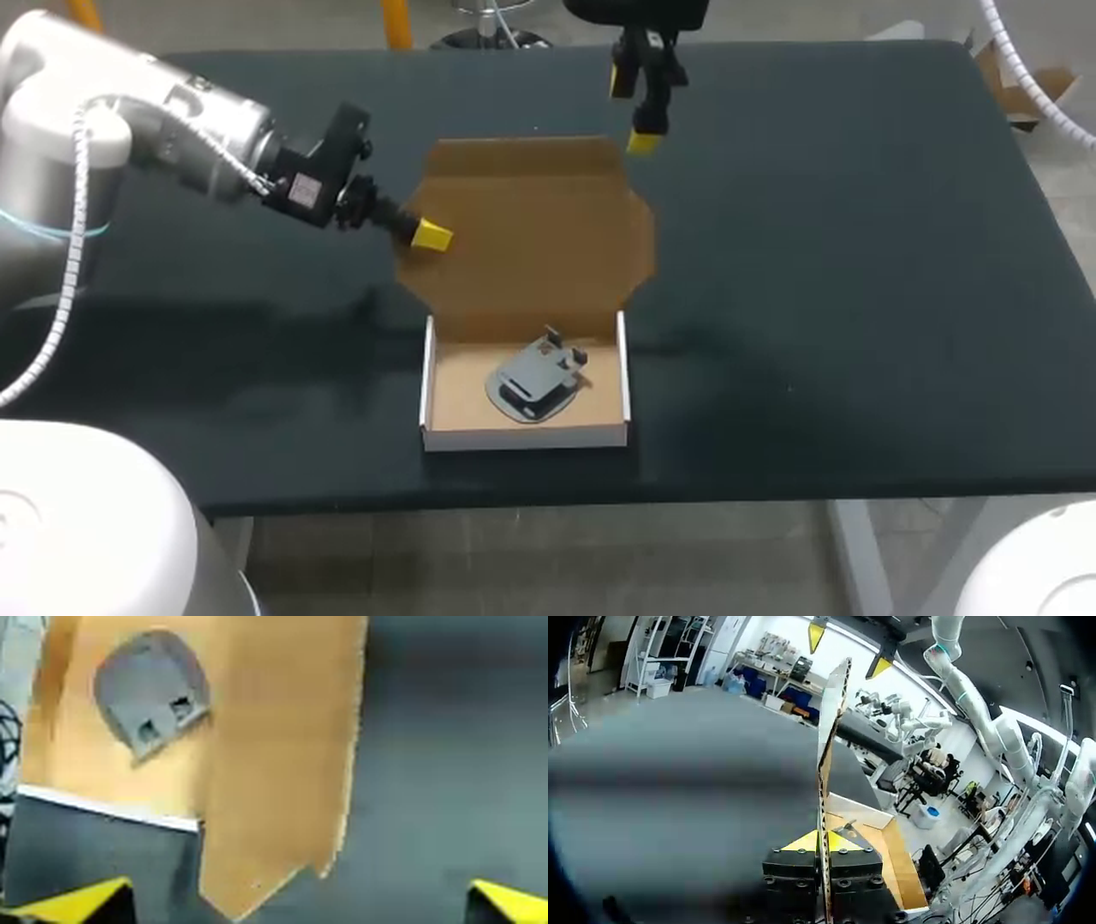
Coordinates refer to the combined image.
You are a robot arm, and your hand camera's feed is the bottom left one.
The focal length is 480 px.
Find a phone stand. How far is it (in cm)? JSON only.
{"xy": [154, 687], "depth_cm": 33.3}
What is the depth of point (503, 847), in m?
0.320
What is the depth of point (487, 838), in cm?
32.2
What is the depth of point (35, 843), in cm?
33.8
